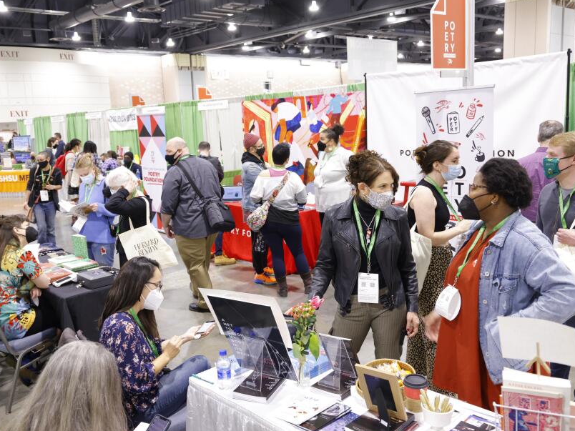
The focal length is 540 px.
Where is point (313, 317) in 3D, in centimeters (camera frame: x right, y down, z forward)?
(9, 37, 196)

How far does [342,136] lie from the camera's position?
6.74 metres

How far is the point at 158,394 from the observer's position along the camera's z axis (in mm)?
2362

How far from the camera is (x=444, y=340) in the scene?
6.77 ft

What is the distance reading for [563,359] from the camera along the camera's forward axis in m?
1.34

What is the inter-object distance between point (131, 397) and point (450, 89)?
297cm

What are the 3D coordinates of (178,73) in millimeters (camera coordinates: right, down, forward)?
(-3660, -4757, 17925)

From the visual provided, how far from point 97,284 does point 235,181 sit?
495 centimetres

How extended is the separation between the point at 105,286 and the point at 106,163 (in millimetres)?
3419

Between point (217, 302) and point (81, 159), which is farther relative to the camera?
point (81, 159)

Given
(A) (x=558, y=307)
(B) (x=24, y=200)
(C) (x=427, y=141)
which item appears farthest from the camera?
(B) (x=24, y=200)

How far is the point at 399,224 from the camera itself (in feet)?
7.95

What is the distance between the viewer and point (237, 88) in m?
19.8

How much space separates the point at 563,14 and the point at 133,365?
950 centimetres

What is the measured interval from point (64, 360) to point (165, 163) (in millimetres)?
5997

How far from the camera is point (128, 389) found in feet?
6.84

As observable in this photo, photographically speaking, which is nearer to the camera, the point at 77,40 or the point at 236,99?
the point at 236,99

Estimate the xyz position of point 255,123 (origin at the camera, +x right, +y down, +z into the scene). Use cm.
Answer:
(-46, -132, 775)

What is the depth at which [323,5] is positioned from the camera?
44.1ft

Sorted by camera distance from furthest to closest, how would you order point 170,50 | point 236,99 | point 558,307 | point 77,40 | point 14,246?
point 170,50 → point 77,40 → point 236,99 → point 14,246 → point 558,307

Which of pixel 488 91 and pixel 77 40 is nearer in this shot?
pixel 488 91

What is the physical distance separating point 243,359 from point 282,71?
2025 cm

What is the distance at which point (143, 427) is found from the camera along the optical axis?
184 centimetres
